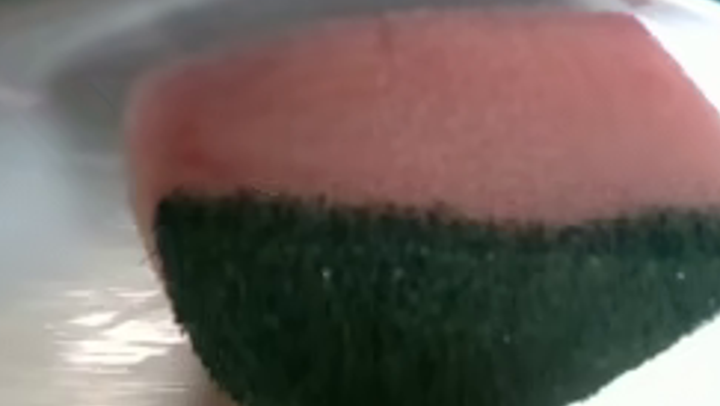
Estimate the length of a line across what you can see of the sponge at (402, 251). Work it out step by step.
Physical size ≈ 5.1 cm
Edge pixels: (128, 127), (643, 361)
Apparent size = √((643 − 128)² + (361 − 127)²) = 566 px
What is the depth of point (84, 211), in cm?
9.6
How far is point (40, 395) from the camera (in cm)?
10.6
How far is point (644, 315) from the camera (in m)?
0.079
